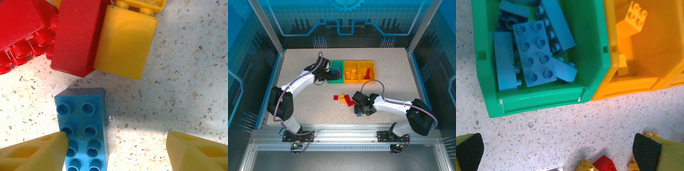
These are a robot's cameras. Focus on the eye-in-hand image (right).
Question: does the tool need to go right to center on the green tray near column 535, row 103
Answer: no

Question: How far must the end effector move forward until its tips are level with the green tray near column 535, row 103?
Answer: The remaining forward travel before the fingers are even with the green tray near column 535, row 103 is 77 millimeters.

